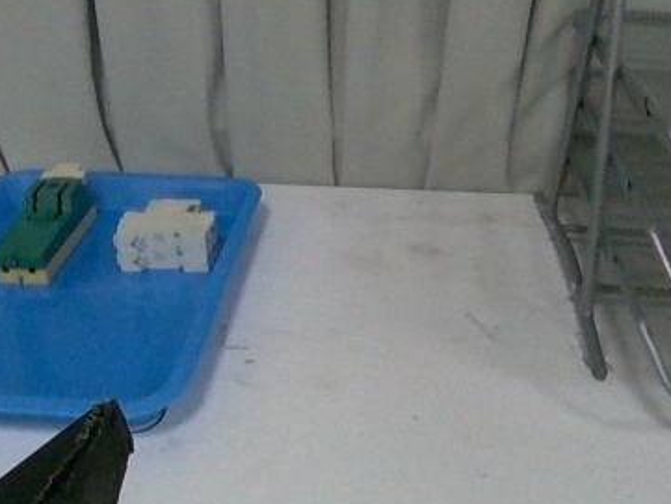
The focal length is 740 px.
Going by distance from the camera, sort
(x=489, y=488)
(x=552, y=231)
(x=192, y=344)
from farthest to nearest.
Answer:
(x=552, y=231)
(x=192, y=344)
(x=489, y=488)

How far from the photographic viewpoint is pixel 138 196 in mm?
709

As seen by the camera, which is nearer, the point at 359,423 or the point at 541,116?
the point at 359,423

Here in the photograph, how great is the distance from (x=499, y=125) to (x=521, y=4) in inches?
4.45

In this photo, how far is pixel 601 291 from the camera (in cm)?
58.9

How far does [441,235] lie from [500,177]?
102 mm

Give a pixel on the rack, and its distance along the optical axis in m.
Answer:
(605,155), 0.495 m

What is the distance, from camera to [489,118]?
2.249 feet

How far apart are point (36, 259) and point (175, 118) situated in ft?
0.658

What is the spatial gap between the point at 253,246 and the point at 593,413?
12.54 inches

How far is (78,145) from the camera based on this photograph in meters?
0.739

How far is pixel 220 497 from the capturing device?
1.373ft

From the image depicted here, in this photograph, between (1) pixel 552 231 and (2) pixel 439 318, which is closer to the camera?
(2) pixel 439 318

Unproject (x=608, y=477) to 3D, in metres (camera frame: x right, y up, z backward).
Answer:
(0.161, -0.133, -0.433)

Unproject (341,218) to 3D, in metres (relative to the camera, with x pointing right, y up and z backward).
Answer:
(0.005, 0.031, -0.701)

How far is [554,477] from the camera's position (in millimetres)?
433

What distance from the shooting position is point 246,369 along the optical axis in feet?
1.691

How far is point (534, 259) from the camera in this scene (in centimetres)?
64.3
